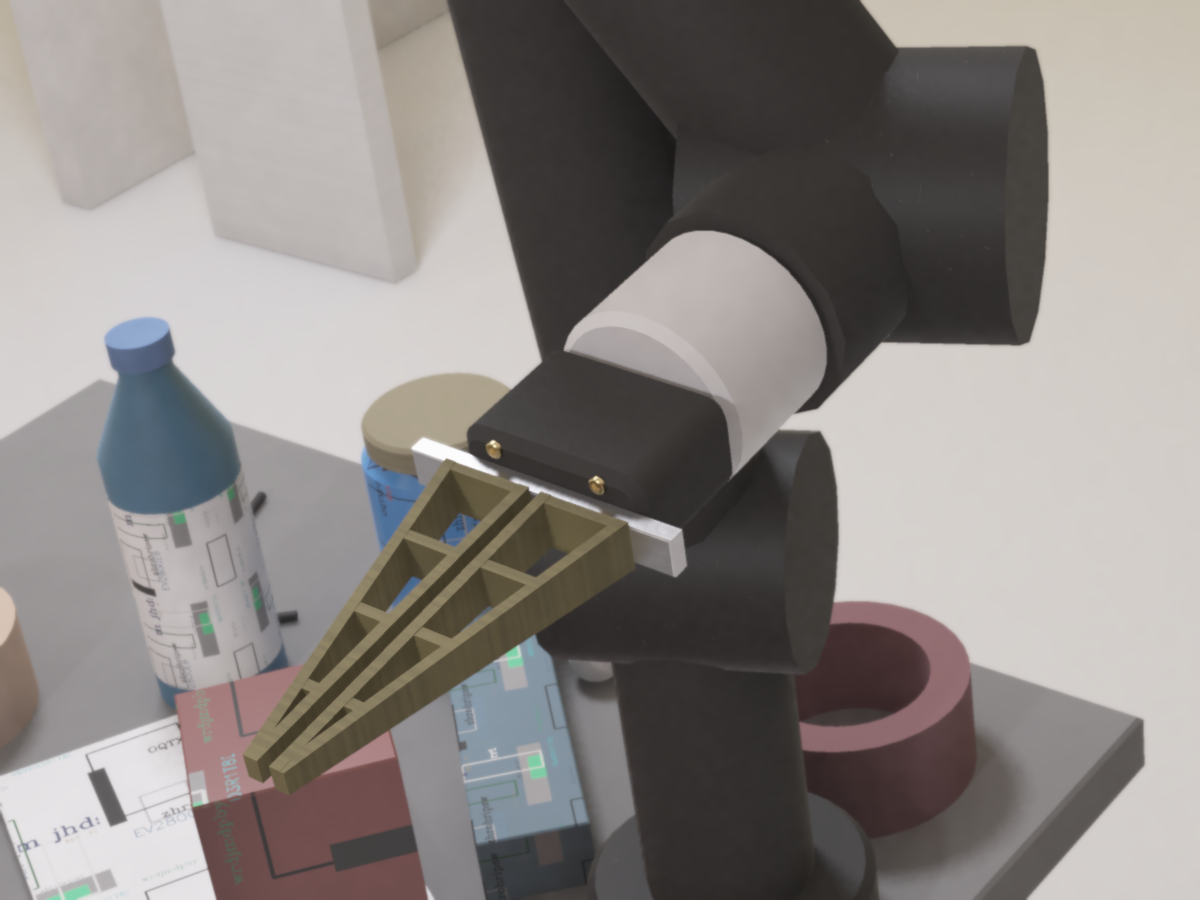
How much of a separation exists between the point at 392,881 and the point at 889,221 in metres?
0.304

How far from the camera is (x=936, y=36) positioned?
137.57 inches

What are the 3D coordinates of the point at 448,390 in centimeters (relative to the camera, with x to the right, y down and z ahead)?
(-7.4, -2.9, 125.3)

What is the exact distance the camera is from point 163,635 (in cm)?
121.8

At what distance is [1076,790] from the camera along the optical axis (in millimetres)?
1107

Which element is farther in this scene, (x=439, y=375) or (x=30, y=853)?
(x=439, y=375)

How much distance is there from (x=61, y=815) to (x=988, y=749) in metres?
0.419

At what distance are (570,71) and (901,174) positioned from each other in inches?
4.39

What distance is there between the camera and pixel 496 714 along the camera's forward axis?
3.775 feet

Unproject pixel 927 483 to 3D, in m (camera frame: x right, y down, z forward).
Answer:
(0.323, 0.033, 2.532)

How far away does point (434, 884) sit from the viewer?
1.107 m

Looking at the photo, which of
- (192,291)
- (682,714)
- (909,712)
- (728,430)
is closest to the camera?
(728,430)

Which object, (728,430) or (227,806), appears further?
(227,806)

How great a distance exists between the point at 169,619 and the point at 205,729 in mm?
330

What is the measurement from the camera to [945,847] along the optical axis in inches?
42.68

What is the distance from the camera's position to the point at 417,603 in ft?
2.123

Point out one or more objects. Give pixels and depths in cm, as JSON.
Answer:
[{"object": "bottle", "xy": [184, 520], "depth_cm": 118.1}]

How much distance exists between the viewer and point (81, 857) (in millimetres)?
1136
